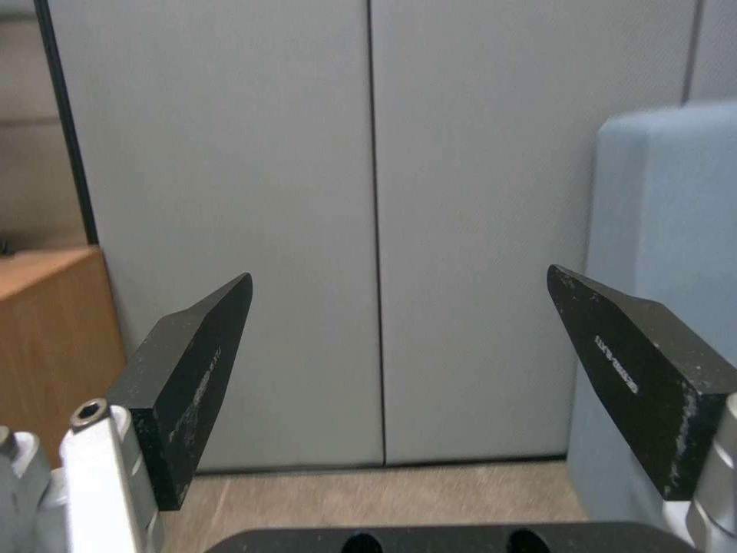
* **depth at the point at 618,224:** 0.528 m
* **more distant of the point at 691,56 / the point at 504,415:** The point at 504,415
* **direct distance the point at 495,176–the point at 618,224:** 0.178 m
